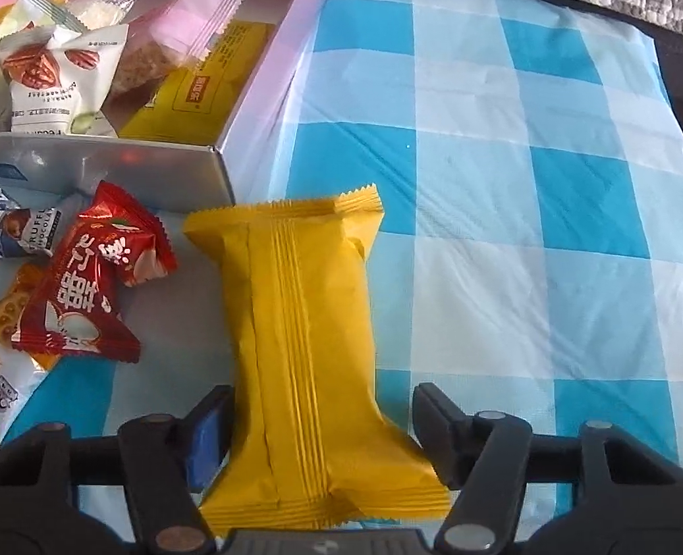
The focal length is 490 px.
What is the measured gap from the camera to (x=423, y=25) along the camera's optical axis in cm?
25.6

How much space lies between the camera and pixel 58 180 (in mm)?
194

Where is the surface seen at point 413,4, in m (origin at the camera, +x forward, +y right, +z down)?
(0.267, 0.045, -0.168)

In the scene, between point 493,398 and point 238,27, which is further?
point 238,27

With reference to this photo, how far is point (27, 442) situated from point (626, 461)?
10.9 cm

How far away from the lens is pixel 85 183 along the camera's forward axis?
19.2 centimetres

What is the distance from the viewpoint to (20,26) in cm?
20.1

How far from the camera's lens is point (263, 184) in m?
0.205

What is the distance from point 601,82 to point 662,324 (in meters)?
0.147

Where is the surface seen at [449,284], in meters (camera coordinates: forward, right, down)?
(0.187, 0.042, 0.002)

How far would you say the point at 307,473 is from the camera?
11.4 centimetres

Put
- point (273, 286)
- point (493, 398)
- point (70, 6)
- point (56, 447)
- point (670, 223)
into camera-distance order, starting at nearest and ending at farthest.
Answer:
point (56, 447)
point (273, 286)
point (493, 398)
point (670, 223)
point (70, 6)

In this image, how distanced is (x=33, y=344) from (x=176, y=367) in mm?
56

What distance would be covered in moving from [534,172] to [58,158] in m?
0.210

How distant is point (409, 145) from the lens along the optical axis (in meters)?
0.215

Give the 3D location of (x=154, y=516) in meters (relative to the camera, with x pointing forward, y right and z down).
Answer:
(0.060, -0.026, 0.034)

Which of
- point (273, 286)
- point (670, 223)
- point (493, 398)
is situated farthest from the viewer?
point (670, 223)

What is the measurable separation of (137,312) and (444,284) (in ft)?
0.395

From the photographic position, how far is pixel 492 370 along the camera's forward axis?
0.172 metres

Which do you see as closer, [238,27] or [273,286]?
[273,286]

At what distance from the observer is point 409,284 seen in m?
0.187

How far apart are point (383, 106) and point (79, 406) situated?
18.9 centimetres
